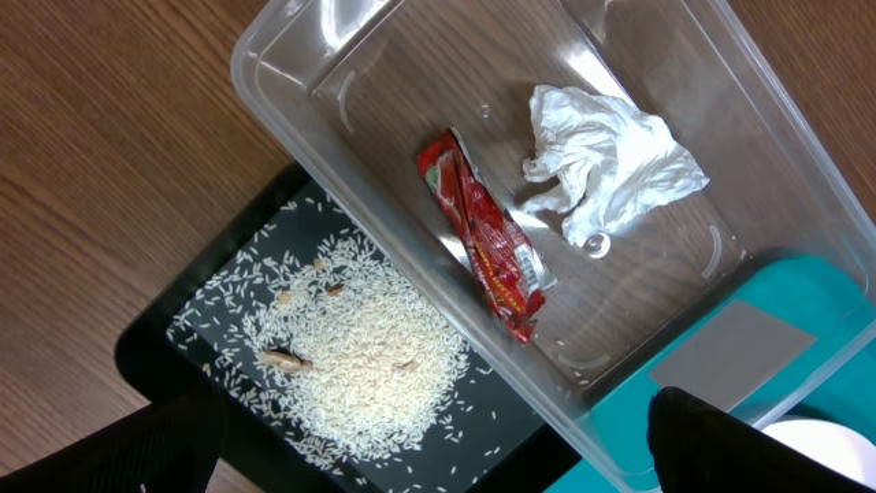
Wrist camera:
What is the position of the crinkled red snack wrapper expressed in the camera frame? Axes: x right, y up, z forward. Answer in mm.

(47, -17, 291)

in camera coordinates (x right, y up, z forward), what is the position of the white tissue? use mm.

(98, 50, 246)

